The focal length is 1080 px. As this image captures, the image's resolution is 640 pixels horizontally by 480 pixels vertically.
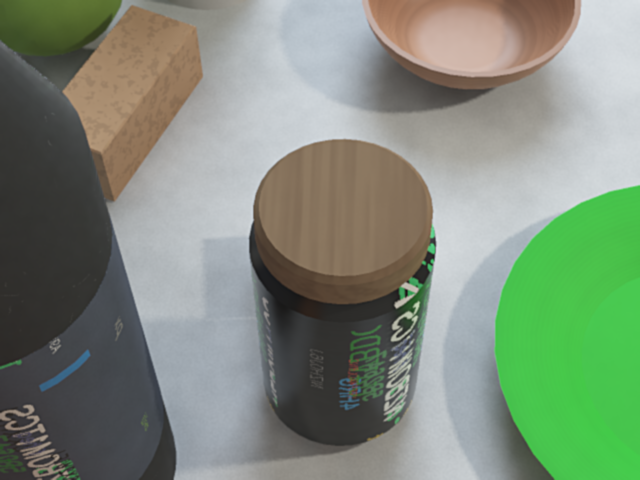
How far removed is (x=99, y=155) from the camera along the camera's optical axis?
1.508 ft

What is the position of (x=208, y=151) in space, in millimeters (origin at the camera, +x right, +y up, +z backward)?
(-52, 41, -503)

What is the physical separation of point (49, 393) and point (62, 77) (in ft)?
0.892

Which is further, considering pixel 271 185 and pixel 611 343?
pixel 611 343

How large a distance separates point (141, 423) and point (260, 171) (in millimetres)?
174

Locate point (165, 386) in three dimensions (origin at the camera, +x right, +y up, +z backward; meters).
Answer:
(-0.062, -0.059, -0.435)

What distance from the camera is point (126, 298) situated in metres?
0.314

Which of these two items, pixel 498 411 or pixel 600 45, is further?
pixel 600 45

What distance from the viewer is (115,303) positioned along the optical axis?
0.301m

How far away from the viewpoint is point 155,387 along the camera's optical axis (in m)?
0.367

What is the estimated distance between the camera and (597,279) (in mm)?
454

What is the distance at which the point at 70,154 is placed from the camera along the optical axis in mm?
257

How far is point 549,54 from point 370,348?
0.672 feet

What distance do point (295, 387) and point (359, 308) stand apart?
0.061 metres

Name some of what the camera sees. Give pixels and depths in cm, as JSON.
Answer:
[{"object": "box", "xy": [134, 91], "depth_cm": 47.7}]

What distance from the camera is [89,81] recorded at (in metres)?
0.481

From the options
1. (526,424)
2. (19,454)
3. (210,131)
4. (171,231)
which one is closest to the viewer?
(19,454)

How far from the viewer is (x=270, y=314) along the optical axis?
1.159 feet
